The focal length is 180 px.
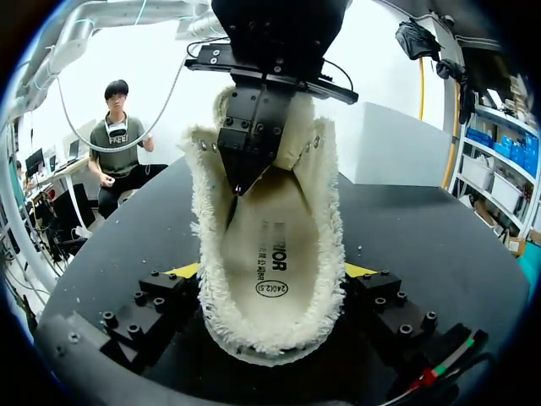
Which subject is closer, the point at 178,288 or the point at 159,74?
the point at 178,288

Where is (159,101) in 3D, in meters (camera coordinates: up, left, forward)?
(0.921, 1.044, 1.217)

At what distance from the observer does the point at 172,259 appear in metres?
0.13

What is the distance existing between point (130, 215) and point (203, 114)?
143.1 cm

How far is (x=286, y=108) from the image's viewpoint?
0.11 m

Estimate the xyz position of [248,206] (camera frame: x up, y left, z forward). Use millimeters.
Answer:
(-4, 18, 137)

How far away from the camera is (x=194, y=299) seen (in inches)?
3.18

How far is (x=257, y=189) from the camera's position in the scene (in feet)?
0.48

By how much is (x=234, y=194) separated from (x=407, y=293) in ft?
0.53

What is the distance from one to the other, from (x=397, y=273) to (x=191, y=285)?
6.02 inches

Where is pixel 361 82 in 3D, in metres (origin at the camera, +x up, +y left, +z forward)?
(1.032, -0.778, 1.148)

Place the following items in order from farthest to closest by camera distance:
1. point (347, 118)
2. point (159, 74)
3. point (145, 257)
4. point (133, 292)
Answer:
point (159, 74) > point (347, 118) > point (145, 257) > point (133, 292)

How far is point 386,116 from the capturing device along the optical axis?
223 millimetres

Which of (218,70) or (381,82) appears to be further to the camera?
(381,82)

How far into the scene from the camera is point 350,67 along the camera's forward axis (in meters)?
1.09

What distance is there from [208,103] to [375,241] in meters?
1.56

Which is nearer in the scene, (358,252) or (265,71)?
(265,71)

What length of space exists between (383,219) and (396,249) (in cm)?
5.4

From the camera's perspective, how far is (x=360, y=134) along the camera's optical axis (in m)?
0.24

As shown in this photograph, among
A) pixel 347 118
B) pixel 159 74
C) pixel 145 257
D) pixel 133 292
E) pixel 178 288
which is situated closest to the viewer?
pixel 178 288

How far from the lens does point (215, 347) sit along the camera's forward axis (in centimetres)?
7.1

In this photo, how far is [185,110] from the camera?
1297 millimetres

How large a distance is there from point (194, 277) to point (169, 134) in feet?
5.69
